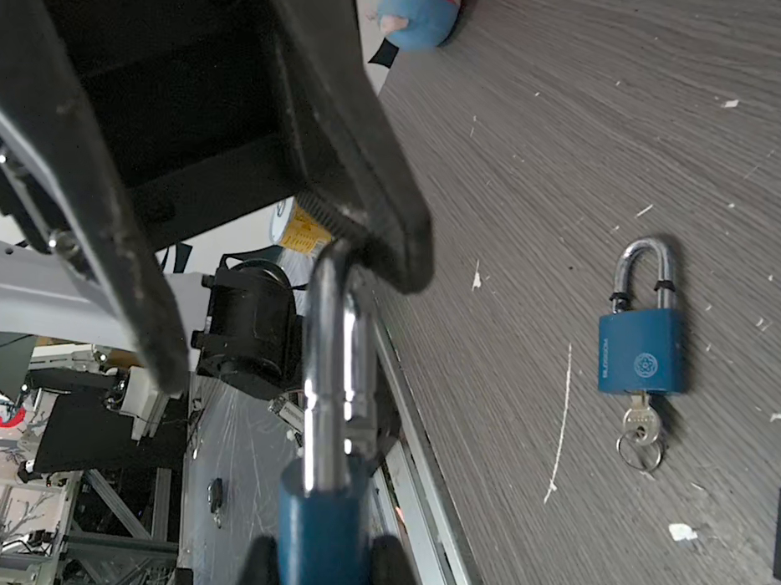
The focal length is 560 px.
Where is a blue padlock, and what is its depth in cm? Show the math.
Pixel: (639, 336)
Edge pixels: (640, 239), (640, 392)
Span in pixels = 392 - 239 = 153 px
Physical span ≈ 7.3 cm
Depth = focal length × physical span / span in pixels = 560 × 7.3 / 153 = 26.7 cm
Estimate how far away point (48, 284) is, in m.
0.417
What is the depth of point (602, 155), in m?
0.321
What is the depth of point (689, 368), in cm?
24.4
